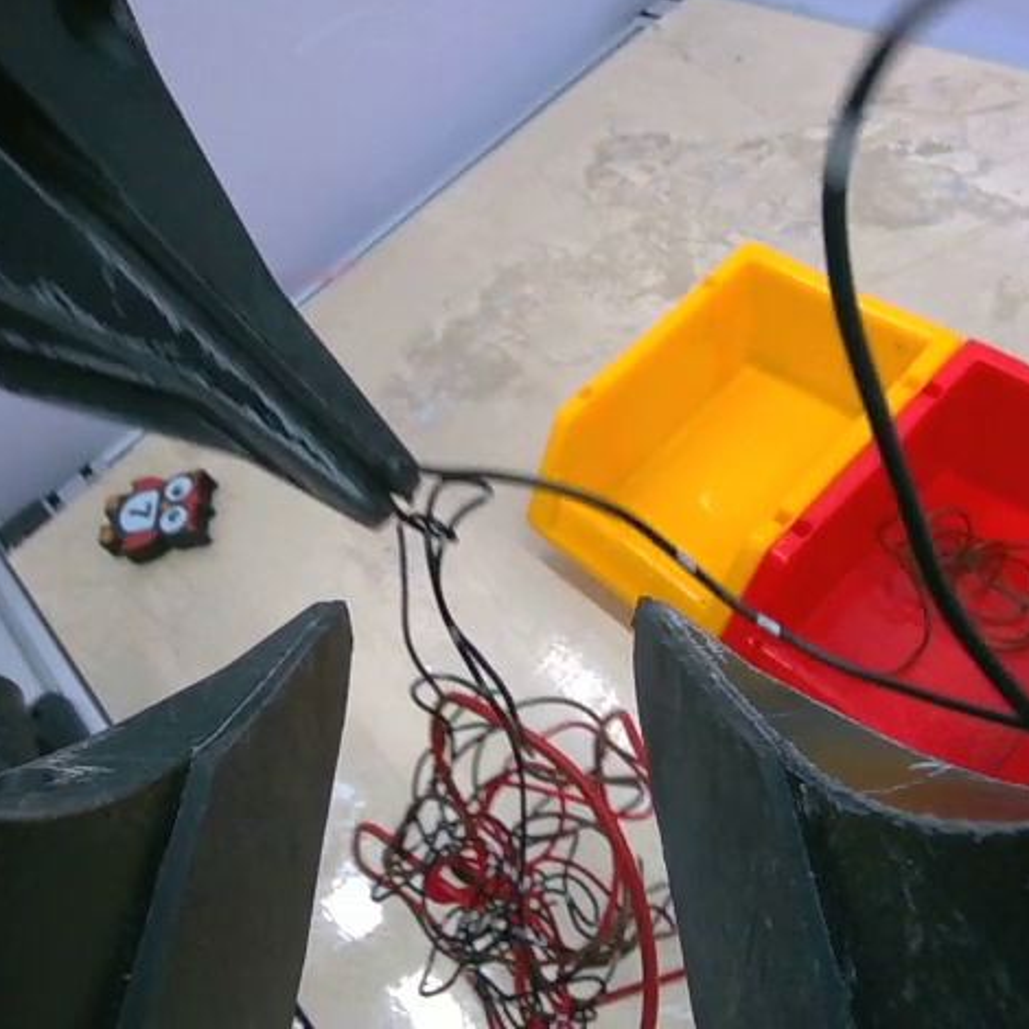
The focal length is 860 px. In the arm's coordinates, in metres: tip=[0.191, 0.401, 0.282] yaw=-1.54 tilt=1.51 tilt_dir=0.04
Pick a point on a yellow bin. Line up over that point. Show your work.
Yellow bin: at (719, 428)
Where the gripper would land: (658, 923)
Error right in the picture: about 0.063 m
Error up in the picture: about 0.247 m
Picture right, in the arm's axes = (cos(yaw), sin(yaw)) = (cos(-1.54), sin(-1.54)) = (0.031, -1.000)
Picture up, in the arm's axes = (-sin(yaw), cos(yaw)) = (1.000, 0.031)
Move = error right * picture right + error up * picture up = 0.063 * (0.031, -1.000) + 0.247 * (1.000, 0.031) = (0.249, -0.055) m
New position = tip + move = (0.191, 0.401) + (0.249, -0.055) = (0.440, 0.346) m
Length of the move = sqrt(0.249^2 + (-0.055)^2) = 0.255 m
Lined up before the move (within 0.02 m)? 0.255 >= 0.02, so no
